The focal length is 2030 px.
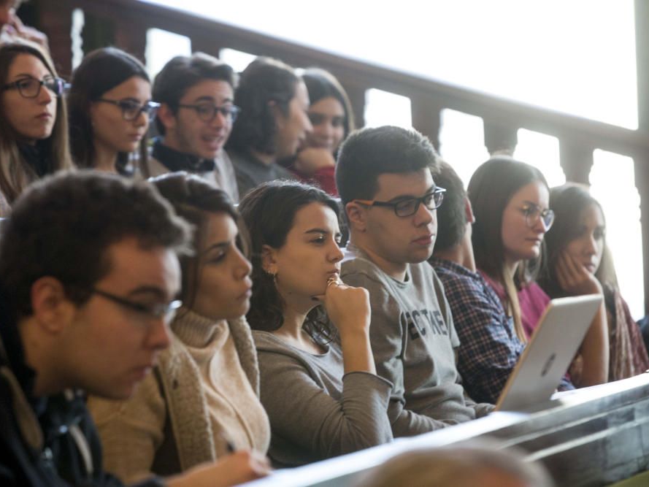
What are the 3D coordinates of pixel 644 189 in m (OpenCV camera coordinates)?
(1.11, -0.19, 7.00)

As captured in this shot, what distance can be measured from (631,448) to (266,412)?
1.96 feet

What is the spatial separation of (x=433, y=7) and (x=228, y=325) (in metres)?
5.35

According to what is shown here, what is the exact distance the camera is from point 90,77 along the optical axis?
17.3 feet

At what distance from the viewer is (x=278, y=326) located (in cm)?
355

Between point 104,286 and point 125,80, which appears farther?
point 125,80

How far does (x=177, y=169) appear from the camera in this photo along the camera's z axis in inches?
227

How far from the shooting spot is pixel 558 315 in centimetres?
295

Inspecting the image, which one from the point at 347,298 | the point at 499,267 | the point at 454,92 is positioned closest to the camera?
the point at 347,298

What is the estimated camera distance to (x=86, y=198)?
2.15 metres

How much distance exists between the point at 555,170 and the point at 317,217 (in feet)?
10.2

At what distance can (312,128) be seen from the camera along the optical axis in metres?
6.52

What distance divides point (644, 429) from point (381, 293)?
28.3 inches

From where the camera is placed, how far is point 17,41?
16.3ft

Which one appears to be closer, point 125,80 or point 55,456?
point 55,456

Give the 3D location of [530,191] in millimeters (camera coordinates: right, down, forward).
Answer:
(522, -132, 5146)

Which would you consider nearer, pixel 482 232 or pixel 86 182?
pixel 86 182

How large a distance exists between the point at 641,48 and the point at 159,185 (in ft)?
16.3

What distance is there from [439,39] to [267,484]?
644 centimetres

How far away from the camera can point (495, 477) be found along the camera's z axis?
1459mm

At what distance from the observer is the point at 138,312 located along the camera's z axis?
2181mm

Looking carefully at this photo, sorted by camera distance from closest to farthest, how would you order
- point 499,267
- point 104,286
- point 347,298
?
point 104,286
point 347,298
point 499,267

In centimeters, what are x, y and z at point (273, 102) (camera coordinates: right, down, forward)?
(-16, -43, 620)
